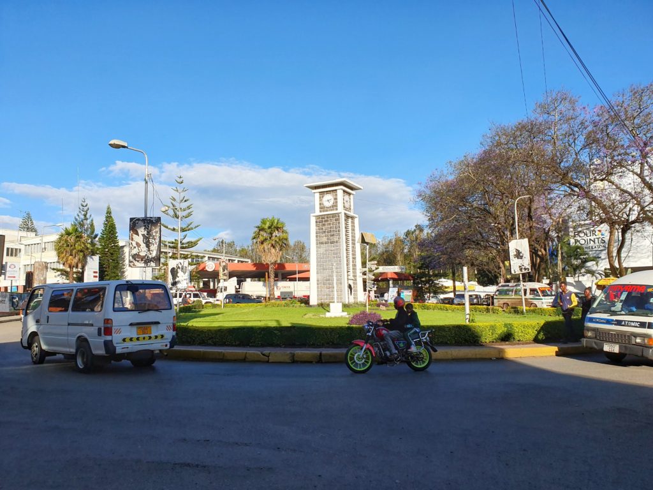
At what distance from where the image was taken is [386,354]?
31.8ft

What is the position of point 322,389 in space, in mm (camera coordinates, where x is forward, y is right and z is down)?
(7902, -57, 2366)

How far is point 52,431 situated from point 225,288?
184ft

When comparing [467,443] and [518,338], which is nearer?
[467,443]

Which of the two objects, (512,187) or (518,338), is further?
(512,187)

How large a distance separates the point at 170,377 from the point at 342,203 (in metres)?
28.5

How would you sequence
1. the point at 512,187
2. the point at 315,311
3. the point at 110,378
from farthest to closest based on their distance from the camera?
the point at 512,187
the point at 315,311
the point at 110,378

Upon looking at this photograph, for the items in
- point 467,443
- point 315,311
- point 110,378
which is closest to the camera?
point 467,443

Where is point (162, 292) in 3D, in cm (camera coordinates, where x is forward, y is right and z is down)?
(1059, -361, 104)

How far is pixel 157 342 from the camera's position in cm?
1023

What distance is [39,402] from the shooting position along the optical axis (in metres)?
7.04

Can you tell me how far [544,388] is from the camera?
7.80m

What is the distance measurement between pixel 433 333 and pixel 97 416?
9.08 m

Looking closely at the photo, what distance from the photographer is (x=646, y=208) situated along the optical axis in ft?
96.2

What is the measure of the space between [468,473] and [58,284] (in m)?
10.1

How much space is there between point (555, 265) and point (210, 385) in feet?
177

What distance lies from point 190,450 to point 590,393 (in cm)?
604

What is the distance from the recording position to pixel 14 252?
72688 millimetres

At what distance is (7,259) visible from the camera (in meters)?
70.8

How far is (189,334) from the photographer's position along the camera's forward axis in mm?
13805

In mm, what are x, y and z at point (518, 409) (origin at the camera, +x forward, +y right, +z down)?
(6395, 2540, 2185)

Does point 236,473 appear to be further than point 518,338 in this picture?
No

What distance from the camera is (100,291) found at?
389 inches
